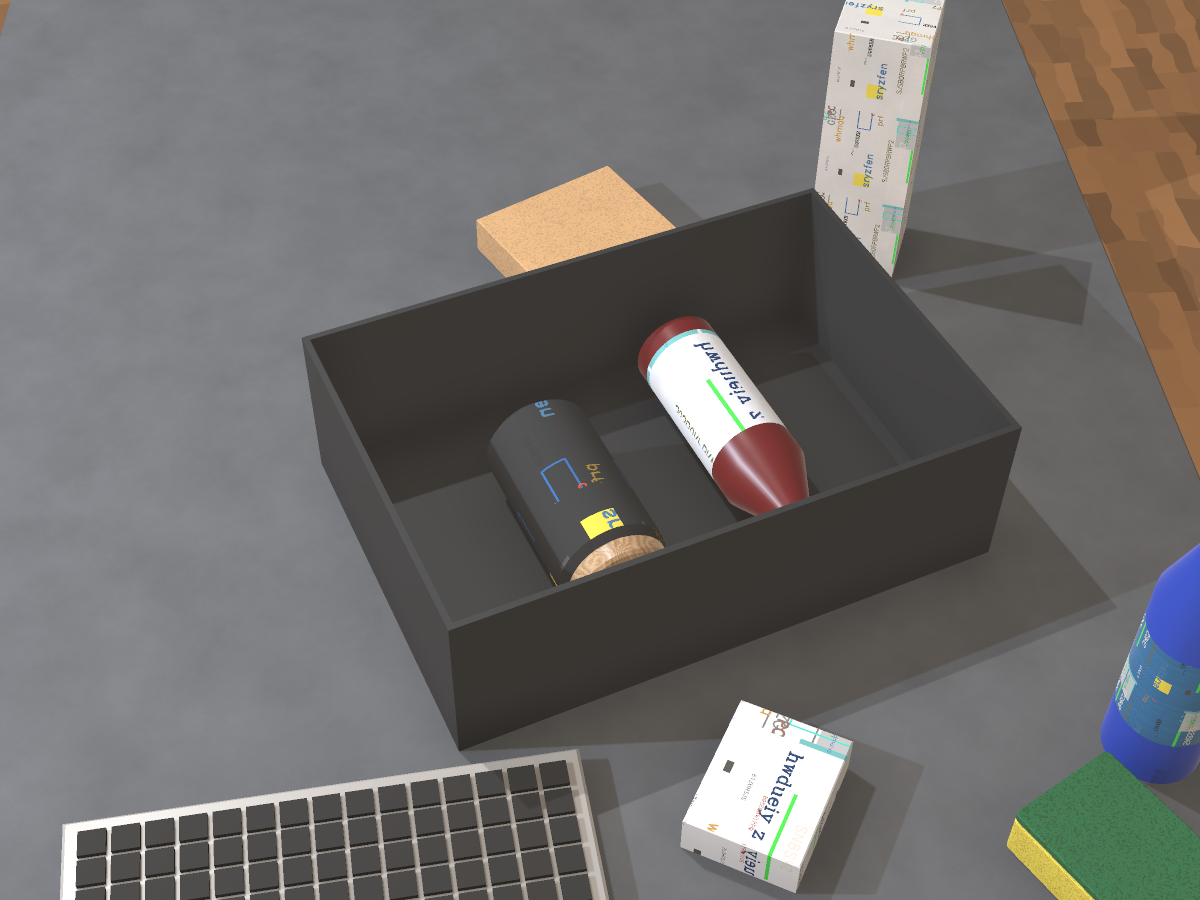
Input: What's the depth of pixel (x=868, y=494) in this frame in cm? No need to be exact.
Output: 104cm
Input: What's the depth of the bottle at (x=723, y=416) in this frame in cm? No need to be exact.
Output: 115cm
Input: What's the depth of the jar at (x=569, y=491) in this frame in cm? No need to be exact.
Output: 109cm
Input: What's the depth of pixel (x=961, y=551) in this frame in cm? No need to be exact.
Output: 114cm
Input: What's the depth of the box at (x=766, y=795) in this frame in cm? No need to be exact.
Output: 99cm
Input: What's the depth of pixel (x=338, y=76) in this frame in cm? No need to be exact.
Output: 152cm
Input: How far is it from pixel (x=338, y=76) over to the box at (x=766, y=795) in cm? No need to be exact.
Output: 82cm
